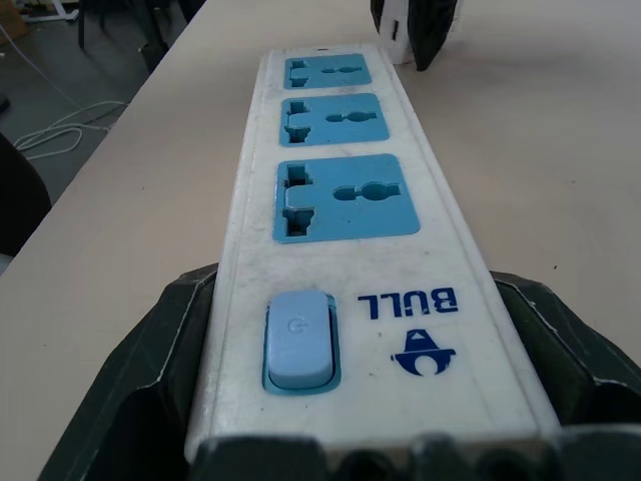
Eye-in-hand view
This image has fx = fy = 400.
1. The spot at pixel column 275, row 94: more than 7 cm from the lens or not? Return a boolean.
True
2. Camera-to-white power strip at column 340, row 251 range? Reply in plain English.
Depth: 8.0 cm.
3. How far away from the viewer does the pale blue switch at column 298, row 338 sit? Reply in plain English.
About 6.4 cm.
